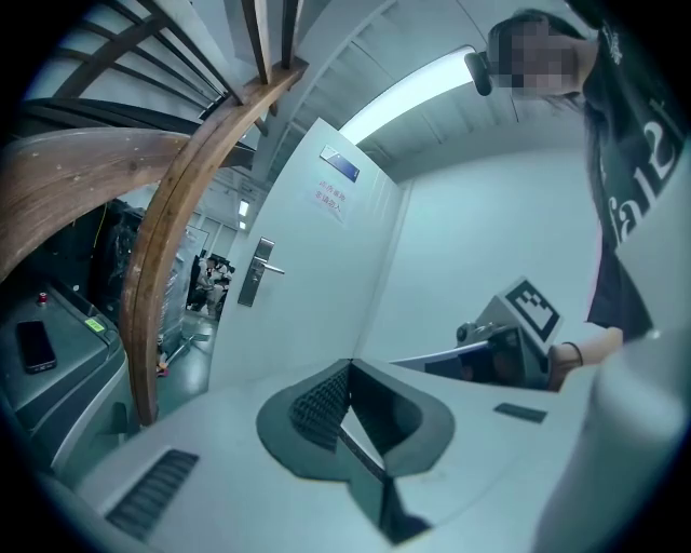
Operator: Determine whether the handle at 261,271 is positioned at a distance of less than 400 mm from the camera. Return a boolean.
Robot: false
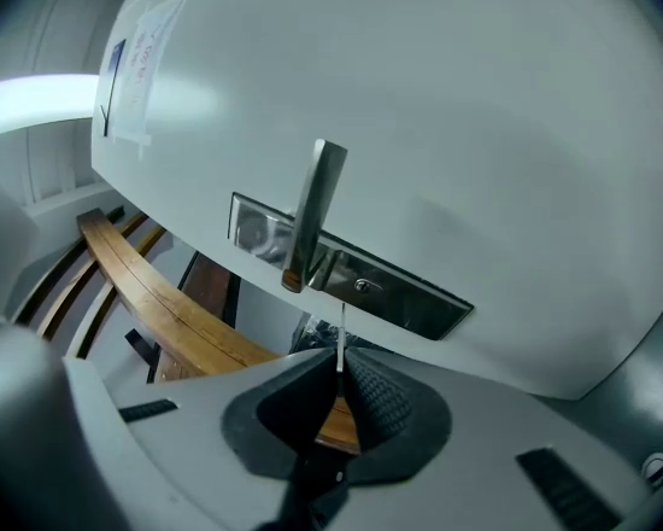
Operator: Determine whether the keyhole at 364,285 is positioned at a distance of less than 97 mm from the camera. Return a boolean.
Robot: false
